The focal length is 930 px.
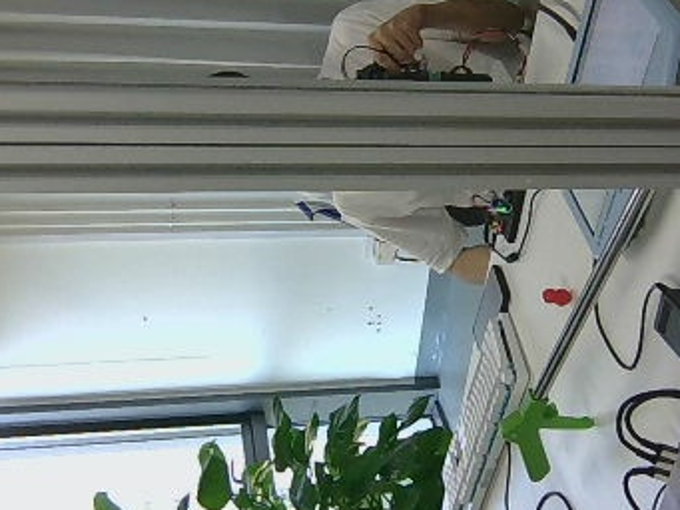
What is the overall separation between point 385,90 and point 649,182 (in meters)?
0.184

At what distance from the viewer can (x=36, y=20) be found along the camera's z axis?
335.8 centimetres

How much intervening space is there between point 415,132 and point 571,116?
96 millimetres

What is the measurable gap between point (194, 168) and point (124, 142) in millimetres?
41

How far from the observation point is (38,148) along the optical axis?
1.683 feet

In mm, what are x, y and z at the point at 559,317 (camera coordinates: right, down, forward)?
(283, 81, 1186)

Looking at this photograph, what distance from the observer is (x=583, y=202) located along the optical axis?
3.505ft

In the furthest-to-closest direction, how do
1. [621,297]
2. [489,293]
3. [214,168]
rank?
1. [489,293]
2. [621,297]
3. [214,168]

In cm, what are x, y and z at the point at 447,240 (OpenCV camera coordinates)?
(20.5, -2.8, 176.1)

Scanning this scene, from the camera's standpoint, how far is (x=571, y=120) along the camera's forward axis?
558mm

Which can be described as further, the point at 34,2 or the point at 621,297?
the point at 34,2

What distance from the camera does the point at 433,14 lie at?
1.518 m

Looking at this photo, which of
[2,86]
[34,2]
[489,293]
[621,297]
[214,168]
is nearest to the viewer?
[2,86]

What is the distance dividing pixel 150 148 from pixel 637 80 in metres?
0.574

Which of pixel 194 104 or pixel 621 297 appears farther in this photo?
pixel 621 297

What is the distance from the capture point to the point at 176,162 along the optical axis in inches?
20.92

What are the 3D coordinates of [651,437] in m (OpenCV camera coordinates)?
(0.309, 0.181, 0.907)

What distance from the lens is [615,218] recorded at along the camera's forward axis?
962 millimetres

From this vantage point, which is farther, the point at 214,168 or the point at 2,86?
the point at 214,168

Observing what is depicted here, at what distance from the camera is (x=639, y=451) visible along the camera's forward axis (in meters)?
0.896

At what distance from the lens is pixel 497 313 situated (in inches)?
55.77

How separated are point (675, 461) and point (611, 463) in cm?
20.2

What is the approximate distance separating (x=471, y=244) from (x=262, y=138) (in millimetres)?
1278
